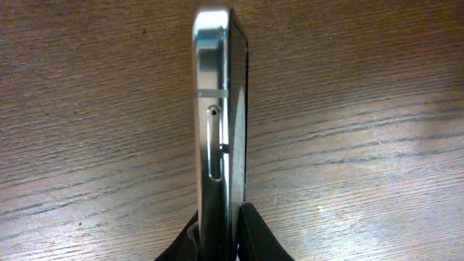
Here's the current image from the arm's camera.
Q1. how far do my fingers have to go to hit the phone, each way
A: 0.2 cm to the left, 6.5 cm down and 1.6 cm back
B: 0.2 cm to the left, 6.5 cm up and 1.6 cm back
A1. B

